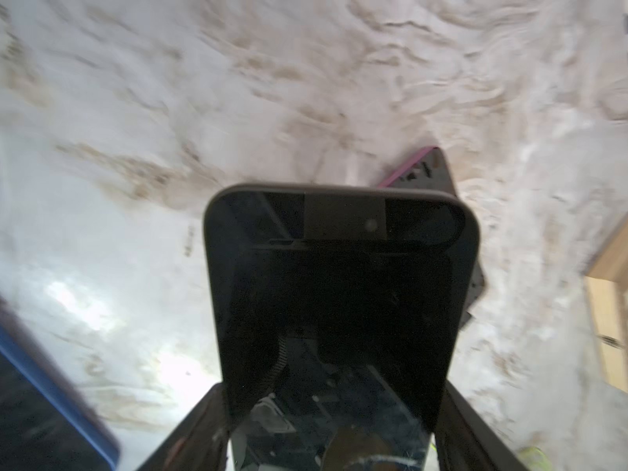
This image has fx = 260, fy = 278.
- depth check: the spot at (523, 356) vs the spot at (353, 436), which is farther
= spot at (523, 356)
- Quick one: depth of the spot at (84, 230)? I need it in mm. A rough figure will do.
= 141
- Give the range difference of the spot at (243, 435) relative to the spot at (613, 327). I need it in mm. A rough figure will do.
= -223
